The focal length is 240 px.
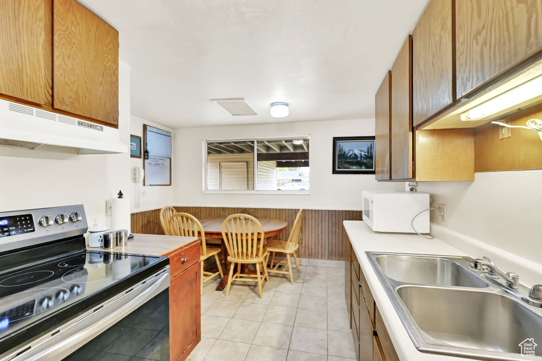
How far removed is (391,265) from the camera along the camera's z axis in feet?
4.76

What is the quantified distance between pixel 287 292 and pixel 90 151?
7.90 ft

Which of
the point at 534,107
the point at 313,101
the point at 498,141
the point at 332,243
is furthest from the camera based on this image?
the point at 332,243

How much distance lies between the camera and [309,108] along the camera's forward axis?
3094 millimetres

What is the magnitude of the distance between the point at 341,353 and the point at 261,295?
1091 millimetres

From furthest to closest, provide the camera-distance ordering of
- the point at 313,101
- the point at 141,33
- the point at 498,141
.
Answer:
1. the point at 313,101
2. the point at 141,33
3. the point at 498,141

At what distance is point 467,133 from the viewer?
1.41m

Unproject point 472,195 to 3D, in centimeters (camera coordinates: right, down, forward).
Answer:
(121, 9, 146)

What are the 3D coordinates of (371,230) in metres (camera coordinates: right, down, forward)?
(0.91, 0.46, 2.23)

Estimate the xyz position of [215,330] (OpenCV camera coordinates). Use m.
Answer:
(-0.49, 1.34, 2.18)

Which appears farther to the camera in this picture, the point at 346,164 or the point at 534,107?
the point at 346,164

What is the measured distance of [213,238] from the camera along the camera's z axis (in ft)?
9.88

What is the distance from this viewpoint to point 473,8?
81 cm

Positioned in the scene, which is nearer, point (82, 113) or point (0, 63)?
point (0, 63)

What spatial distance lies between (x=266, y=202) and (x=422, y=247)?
2.61 m

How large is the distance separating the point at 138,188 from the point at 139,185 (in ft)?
0.16

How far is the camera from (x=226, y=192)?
415 cm

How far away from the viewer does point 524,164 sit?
1.08 meters

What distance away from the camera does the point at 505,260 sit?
1143 millimetres

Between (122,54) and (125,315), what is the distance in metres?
1.70

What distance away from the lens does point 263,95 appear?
2607 mm

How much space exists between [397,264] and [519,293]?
1.84ft

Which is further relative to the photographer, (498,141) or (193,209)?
(193,209)
